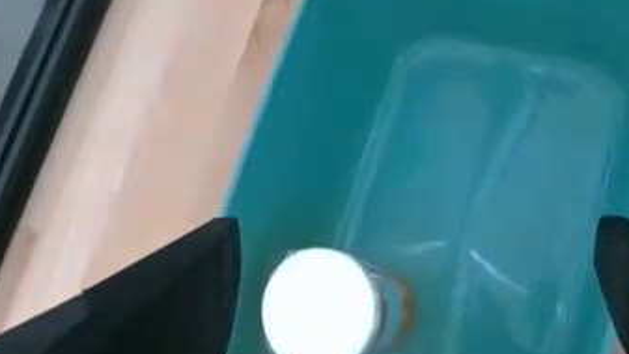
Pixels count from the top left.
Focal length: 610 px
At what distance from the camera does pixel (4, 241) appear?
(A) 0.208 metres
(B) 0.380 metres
(B)
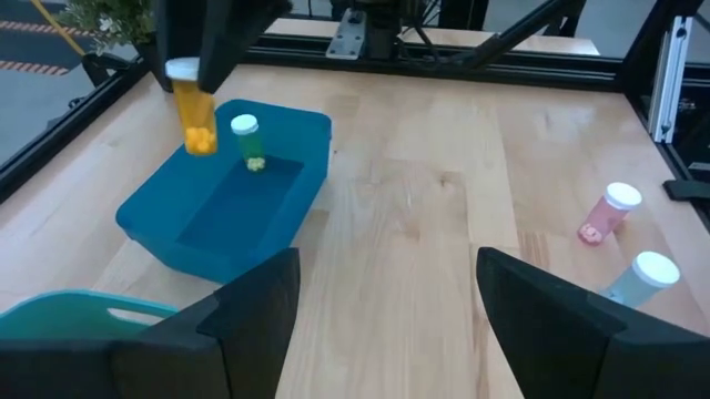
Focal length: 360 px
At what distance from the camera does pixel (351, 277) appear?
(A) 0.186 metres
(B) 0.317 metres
(B)
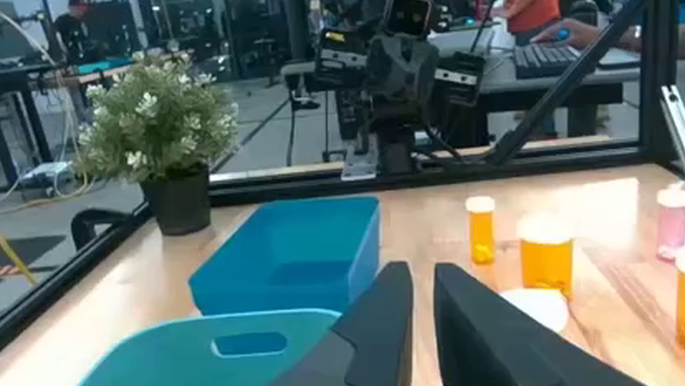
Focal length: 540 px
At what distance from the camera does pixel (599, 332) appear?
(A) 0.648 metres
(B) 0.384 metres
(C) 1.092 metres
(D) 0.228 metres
(B)
